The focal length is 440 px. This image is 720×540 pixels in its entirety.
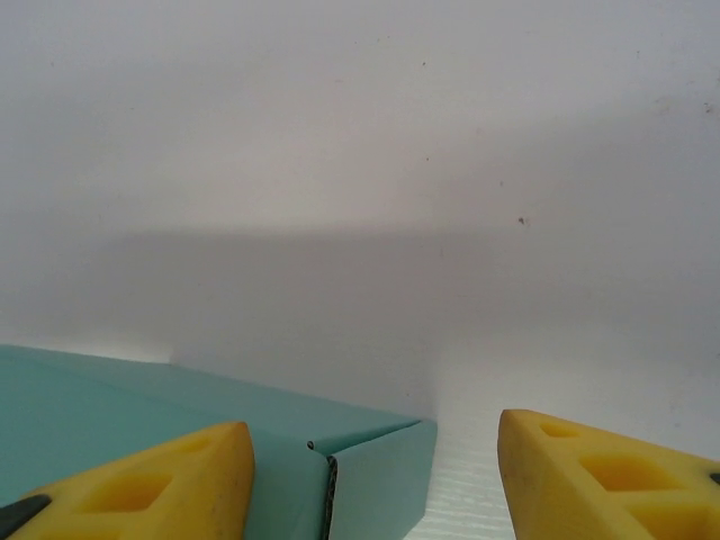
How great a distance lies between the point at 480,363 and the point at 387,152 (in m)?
0.115

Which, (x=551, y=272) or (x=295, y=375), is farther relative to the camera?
(x=295, y=375)

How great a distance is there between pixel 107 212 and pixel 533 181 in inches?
10.50

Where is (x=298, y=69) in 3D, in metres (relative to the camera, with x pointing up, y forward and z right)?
(0.120, 0.262, -0.038)

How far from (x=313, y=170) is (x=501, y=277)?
116 millimetres

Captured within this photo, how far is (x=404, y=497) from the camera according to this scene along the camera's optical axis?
0.496 ft

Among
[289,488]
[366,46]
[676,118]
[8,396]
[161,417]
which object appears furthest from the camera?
[366,46]

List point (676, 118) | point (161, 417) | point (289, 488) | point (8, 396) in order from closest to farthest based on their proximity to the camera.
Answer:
point (289, 488) < point (161, 417) < point (8, 396) < point (676, 118)

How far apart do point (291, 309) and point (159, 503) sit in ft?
0.533

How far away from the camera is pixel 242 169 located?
259 millimetres

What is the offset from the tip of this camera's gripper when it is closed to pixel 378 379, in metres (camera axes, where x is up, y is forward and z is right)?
(-0.015, 0.106, 0.006)

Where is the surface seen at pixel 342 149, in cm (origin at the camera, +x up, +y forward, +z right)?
(6.5, 23.7, -1.1)

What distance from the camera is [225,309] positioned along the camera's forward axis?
0.785ft

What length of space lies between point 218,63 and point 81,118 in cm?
12.6

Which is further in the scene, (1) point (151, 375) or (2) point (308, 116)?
(2) point (308, 116)

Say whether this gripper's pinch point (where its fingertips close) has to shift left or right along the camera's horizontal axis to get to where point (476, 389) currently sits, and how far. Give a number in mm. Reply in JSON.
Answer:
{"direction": "right", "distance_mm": 47}

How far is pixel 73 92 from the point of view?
339 millimetres

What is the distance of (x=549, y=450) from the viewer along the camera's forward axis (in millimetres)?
72

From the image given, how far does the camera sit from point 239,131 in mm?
268

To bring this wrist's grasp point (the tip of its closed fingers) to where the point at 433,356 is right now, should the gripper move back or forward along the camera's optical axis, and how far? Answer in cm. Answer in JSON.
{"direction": "forward", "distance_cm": 10.0}

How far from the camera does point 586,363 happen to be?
0.563 feet

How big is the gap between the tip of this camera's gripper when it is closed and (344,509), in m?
0.026

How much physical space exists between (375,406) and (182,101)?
0.769ft

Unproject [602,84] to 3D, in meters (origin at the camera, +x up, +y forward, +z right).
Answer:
(0.083, 0.195, 0.108)

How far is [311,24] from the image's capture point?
0.267 m

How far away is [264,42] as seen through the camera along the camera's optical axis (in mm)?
278

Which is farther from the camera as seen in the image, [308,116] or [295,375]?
[308,116]
